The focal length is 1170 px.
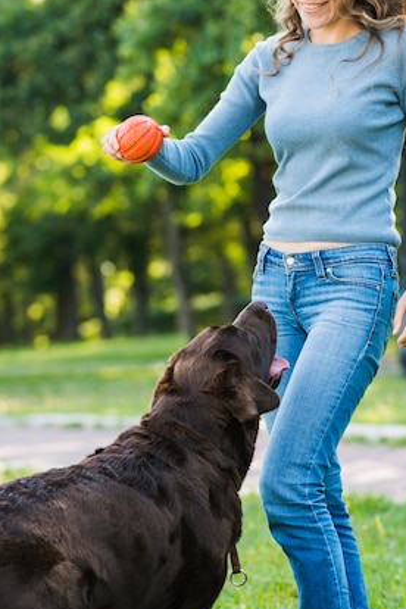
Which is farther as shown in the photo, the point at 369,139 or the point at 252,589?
the point at 252,589

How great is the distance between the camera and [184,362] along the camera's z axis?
3.90m

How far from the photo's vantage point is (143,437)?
3.72 metres

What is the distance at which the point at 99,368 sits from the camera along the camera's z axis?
25.3 metres

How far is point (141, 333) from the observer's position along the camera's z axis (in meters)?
47.0

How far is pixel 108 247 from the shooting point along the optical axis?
45613 mm

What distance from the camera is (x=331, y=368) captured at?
374 centimetres

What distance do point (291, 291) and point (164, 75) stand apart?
16384 mm

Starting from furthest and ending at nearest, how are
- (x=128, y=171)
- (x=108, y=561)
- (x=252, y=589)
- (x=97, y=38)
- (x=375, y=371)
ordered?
(x=128, y=171) > (x=97, y=38) > (x=252, y=589) > (x=375, y=371) > (x=108, y=561)

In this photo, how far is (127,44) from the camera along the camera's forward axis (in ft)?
64.4

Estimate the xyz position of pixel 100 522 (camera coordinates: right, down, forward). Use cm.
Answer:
(-29, 63, 337)

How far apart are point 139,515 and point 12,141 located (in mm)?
21416

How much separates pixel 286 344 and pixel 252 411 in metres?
0.41

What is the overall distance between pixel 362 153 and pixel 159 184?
70.1 feet

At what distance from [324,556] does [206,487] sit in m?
0.50

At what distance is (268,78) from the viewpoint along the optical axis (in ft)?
13.3

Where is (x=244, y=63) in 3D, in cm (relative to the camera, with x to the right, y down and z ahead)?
(15, -86, 417)

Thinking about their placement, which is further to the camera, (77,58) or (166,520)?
(77,58)

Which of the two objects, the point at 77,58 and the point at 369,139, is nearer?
the point at 369,139

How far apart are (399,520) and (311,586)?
11.0ft

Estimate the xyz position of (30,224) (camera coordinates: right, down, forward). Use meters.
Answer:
(-7.03, -3.26, 47.62)

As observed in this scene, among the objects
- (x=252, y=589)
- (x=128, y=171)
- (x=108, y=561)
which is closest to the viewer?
(x=108, y=561)

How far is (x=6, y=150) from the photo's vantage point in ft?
79.4
